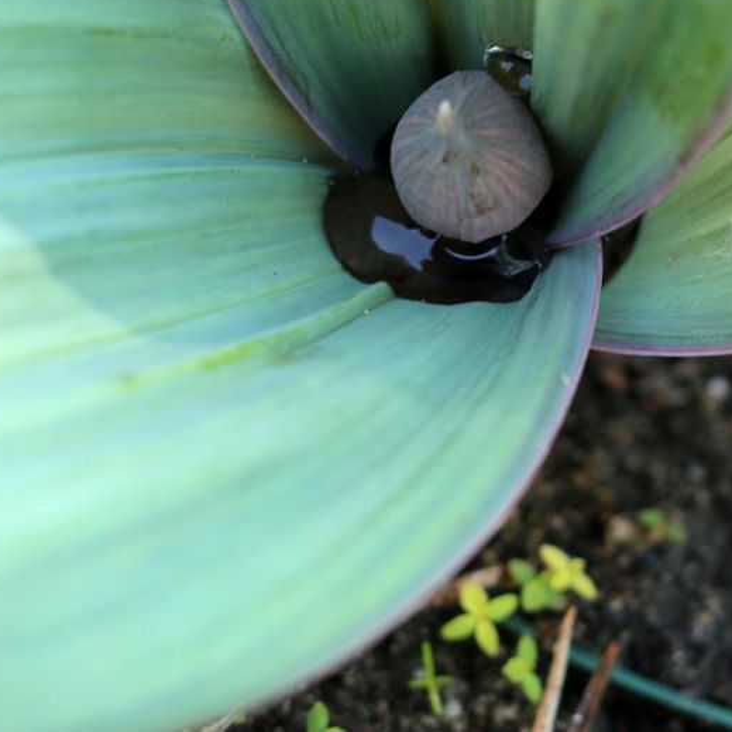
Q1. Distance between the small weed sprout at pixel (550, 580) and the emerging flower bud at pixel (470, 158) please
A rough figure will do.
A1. 3 in

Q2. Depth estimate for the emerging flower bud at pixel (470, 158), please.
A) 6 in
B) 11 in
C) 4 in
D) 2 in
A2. B

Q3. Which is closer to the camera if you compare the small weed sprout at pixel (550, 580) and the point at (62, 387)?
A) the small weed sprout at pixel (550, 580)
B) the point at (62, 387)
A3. B

